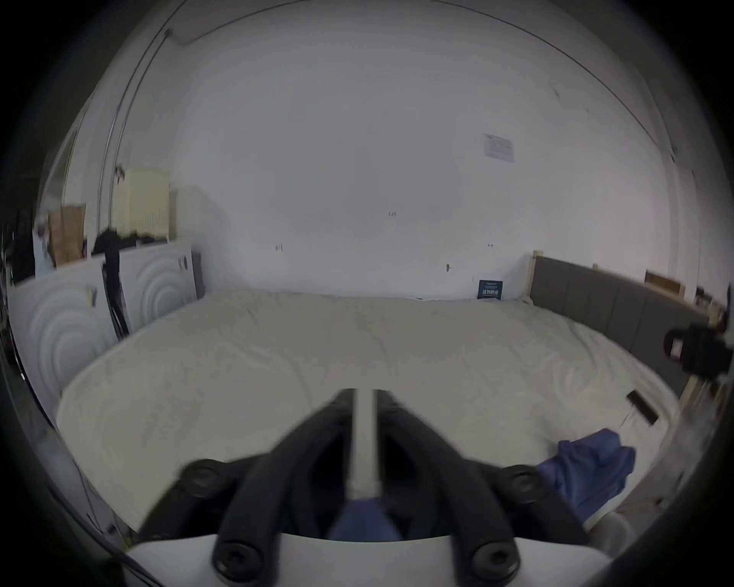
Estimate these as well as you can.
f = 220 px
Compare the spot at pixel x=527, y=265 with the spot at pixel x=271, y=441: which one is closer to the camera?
The spot at pixel x=271, y=441 is in front.

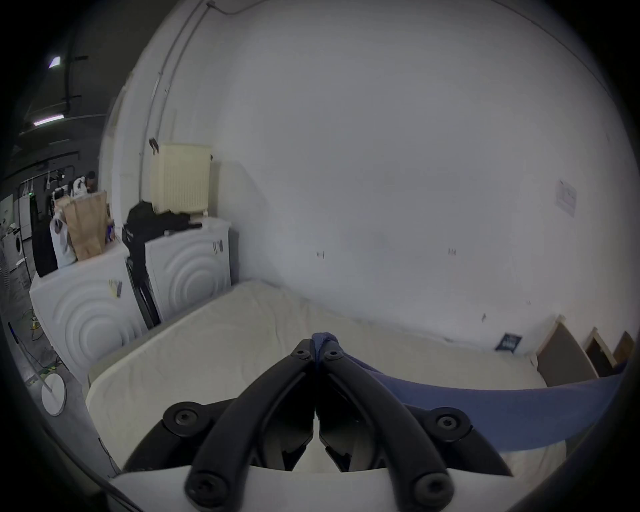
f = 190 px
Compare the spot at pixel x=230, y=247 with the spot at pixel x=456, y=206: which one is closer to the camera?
The spot at pixel x=456, y=206 is in front.

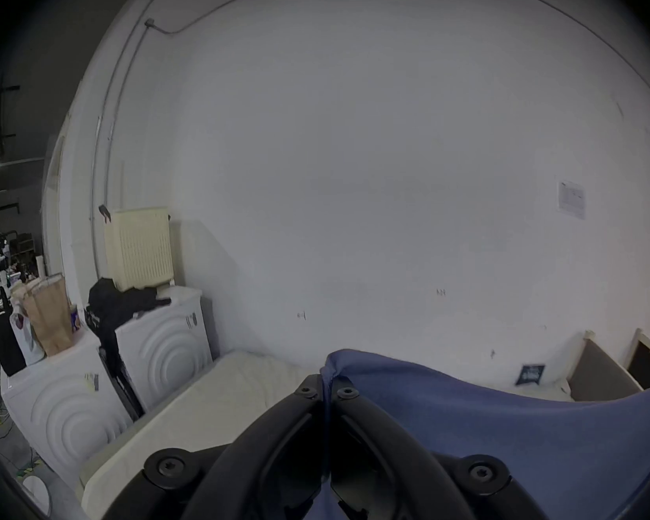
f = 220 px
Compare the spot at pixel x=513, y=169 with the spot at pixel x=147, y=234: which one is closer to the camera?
The spot at pixel x=513, y=169 is in front.

